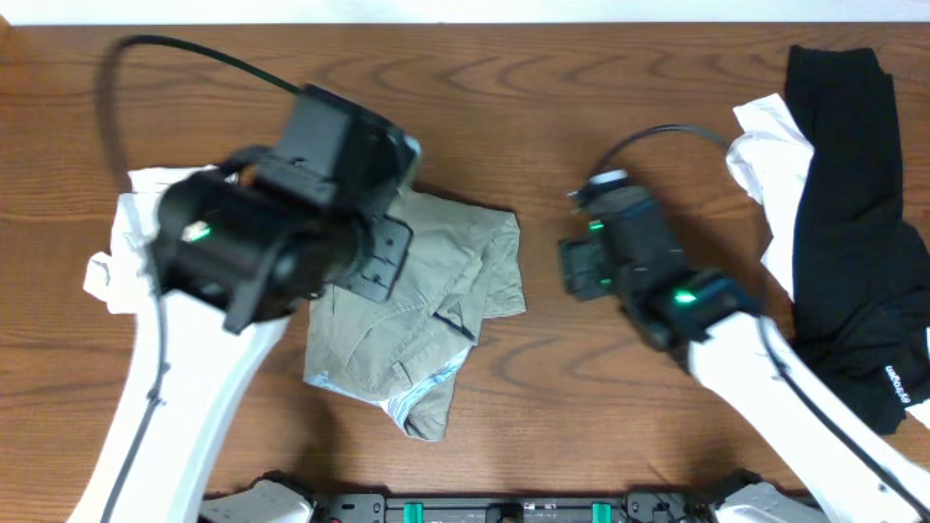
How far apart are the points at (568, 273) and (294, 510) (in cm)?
37.5
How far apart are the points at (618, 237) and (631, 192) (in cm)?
4.9
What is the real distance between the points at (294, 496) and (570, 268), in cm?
37.8
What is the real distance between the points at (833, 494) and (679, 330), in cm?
15.5
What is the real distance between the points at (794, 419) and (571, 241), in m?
0.313
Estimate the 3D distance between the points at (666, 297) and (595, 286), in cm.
16.4
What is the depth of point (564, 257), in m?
0.732
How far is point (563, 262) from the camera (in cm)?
73.3
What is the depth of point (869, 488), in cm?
42.7
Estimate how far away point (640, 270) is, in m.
0.589
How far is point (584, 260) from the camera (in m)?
0.715
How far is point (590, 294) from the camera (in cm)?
72.7
